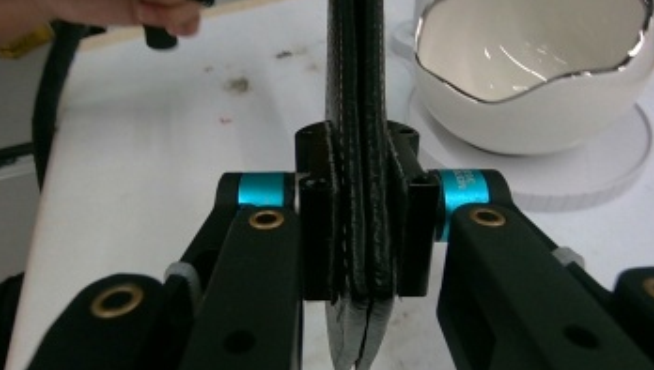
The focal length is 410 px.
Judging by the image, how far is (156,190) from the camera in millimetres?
298

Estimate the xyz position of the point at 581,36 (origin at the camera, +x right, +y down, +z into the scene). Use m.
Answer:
(0.166, -0.097, 0.267)

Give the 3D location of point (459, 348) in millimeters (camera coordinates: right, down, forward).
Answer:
(25, 31, 77)

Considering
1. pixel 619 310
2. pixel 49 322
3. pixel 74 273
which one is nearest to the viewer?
pixel 619 310

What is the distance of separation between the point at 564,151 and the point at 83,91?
0.44m

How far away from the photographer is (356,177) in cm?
8.9

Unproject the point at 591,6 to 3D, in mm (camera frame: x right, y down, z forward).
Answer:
(162, -110, 250)

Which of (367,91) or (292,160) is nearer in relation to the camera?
(367,91)

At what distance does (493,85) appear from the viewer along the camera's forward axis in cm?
28.9

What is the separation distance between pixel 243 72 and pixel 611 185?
1.058ft

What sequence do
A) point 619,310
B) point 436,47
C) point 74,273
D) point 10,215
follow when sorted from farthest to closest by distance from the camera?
point 10,215 → point 436,47 → point 74,273 → point 619,310

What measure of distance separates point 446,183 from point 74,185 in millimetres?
313

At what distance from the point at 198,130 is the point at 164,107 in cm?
5.7

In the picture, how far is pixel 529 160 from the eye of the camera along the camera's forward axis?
0.869 feet

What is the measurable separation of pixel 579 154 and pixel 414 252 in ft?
0.76

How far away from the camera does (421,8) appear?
0.38 meters

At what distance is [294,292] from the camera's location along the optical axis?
59mm

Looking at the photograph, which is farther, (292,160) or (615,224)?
(292,160)

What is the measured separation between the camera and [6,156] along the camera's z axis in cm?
146.3

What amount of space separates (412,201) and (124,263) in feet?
0.74

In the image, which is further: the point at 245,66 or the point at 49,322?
the point at 245,66

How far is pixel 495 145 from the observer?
24.8 cm

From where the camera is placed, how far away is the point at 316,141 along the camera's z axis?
102 mm
